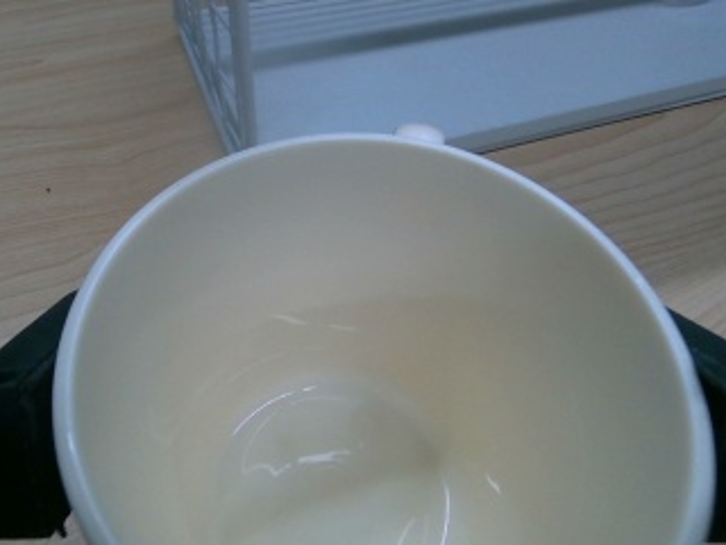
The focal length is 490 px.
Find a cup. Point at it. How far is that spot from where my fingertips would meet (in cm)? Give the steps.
Where the fingertips would meet: pixel (339, 305), depth ≈ 11.4 cm
Cup: pixel (384, 375), depth ≈ 11.9 cm
Forward = object depth − fingertip depth = 11.9 − 11.4 = 0.5 cm
Right of the fingertips ≈ 1.1 cm
Down from the fingertips ≈ 1.7 cm
Total distance = √(forward² + right² + down²) = √(0.5² + 1.1² + 1.7²) = 2.1 cm
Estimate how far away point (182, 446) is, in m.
0.096
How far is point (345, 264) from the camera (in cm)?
10.0
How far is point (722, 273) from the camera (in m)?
0.189
